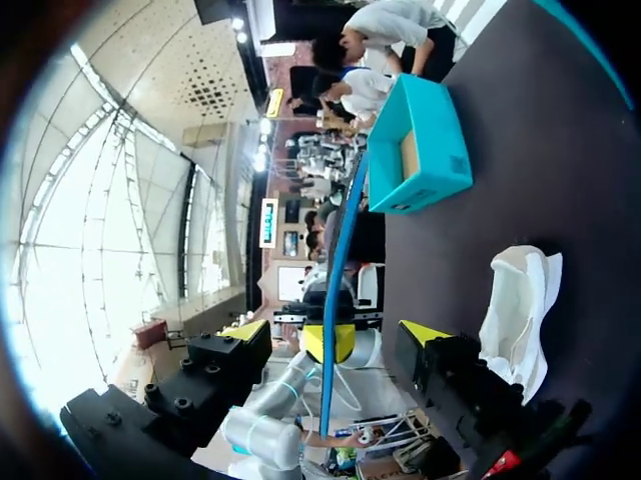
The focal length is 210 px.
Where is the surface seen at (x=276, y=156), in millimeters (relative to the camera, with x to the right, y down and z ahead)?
(-1866, -2907, 6226)

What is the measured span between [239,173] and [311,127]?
2.805 m

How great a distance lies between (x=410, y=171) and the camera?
0.672m

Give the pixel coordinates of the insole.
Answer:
(512,318)

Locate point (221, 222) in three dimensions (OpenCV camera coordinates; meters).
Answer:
(-3.737, -0.783, 6.266)

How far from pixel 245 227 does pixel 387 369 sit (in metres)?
7.200

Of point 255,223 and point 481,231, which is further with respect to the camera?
point 255,223

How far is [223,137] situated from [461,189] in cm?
678.3

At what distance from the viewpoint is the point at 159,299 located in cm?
406.6

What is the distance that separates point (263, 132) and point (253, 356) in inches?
286.04

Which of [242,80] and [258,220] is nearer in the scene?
[242,80]

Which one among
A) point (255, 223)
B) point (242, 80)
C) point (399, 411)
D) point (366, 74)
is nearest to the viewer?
point (399, 411)

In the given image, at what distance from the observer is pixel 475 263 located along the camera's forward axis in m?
0.374

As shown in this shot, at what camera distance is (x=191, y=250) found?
17.670 feet

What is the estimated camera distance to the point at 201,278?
5.753 meters

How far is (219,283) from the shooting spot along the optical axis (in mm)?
6521

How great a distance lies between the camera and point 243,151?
597.5cm

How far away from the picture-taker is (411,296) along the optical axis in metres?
0.673
